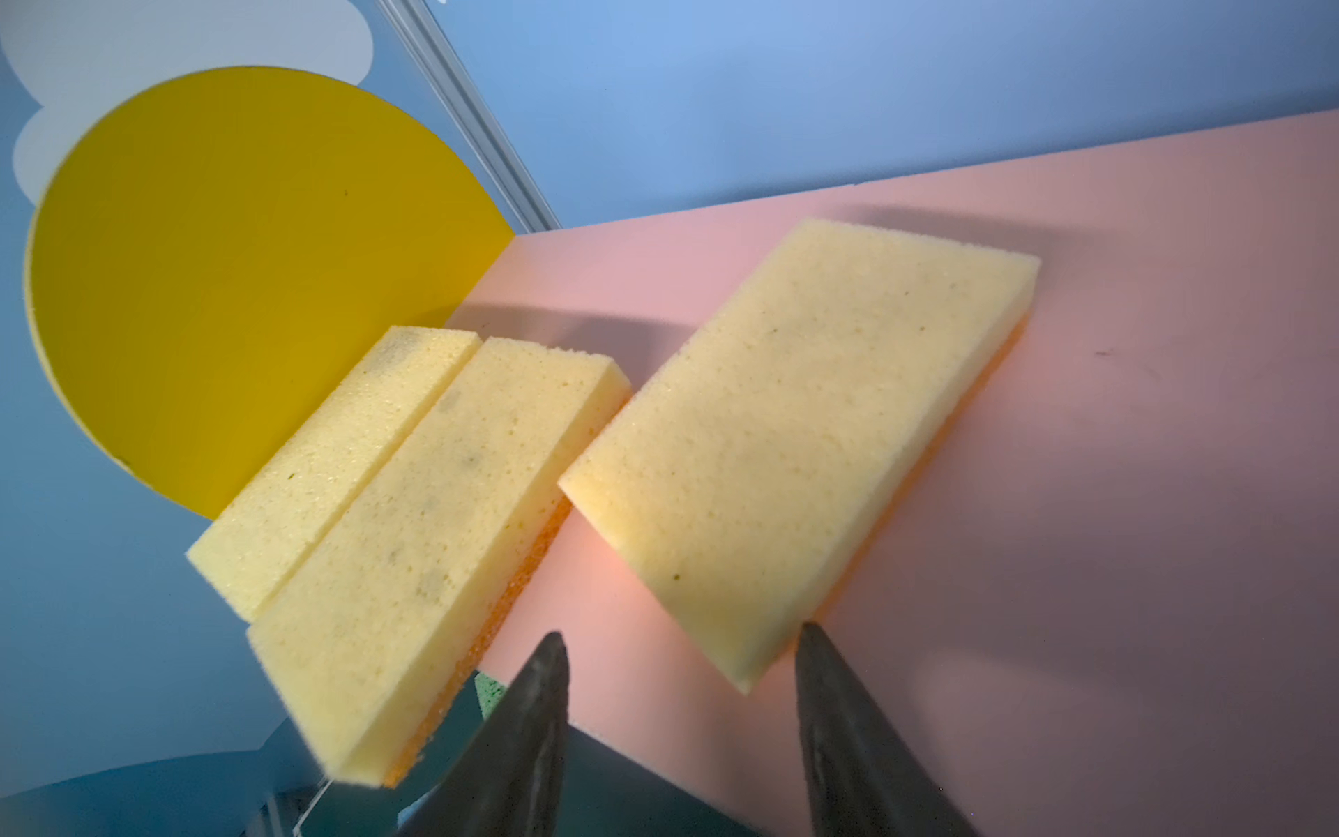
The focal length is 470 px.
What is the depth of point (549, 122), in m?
0.520
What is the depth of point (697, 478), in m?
0.116
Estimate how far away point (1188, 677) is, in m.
0.079
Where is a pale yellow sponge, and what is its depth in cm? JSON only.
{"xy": [736, 480], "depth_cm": 11.2}
